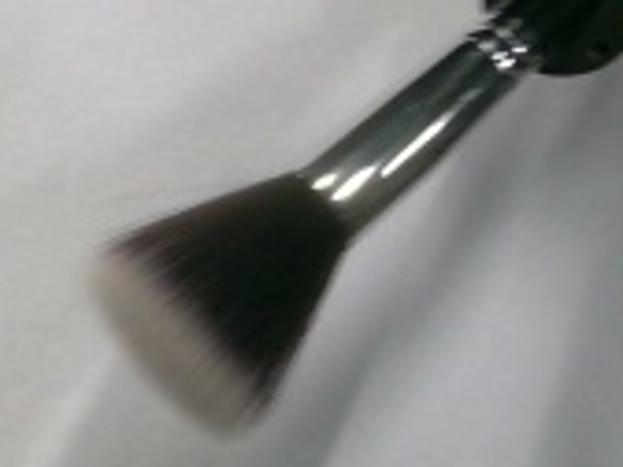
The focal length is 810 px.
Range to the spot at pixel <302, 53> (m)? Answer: 0.184 m.
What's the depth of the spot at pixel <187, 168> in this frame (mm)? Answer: Estimated at 170 mm.
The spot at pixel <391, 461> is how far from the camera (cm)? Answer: Around 15.7 cm.
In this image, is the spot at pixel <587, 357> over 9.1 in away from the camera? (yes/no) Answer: no
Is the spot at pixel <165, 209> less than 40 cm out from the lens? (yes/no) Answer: yes
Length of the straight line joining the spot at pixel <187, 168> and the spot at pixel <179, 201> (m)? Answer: Just about 0.008 m.
